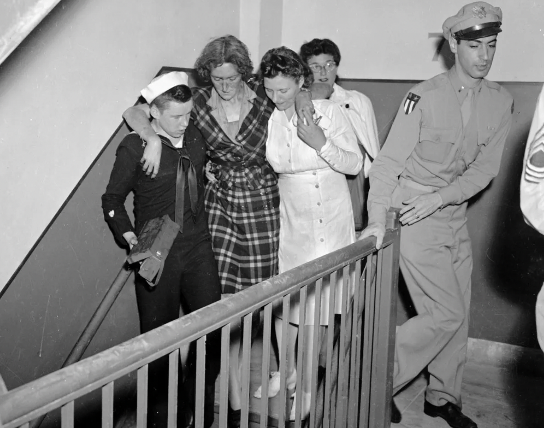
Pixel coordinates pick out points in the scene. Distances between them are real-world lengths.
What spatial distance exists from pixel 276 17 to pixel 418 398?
8.23ft

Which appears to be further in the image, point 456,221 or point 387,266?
point 456,221

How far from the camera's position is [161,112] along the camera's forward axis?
2.67 m

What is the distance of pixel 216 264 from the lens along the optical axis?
287 cm

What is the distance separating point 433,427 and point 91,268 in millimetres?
1841

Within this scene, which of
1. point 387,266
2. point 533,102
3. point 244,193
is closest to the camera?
point 387,266

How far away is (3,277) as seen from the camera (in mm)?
2410

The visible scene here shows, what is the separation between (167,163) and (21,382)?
1121 millimetres

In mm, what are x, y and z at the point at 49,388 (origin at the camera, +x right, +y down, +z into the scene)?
(-334, 261, 906)

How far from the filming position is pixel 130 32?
2.88 m

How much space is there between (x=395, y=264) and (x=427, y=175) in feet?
2.23

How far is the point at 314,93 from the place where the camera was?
9.86ft

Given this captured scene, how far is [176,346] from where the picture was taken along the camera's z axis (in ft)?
3.86

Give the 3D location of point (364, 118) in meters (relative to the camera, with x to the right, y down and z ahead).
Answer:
(0.51, -0.53, 3.36)

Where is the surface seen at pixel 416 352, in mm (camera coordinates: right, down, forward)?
(686, 660, 2877)

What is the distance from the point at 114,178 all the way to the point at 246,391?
144 cm

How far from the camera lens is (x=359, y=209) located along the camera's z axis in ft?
11.0

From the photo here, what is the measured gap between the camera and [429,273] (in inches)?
113

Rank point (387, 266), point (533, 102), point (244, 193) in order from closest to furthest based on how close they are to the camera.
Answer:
point (387, 266)
point (244, 193)
point (533, 102)

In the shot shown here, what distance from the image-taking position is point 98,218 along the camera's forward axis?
2863mm

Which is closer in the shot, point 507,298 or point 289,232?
point 289,232

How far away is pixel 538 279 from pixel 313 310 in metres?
1.52

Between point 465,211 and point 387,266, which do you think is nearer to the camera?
point 387,266
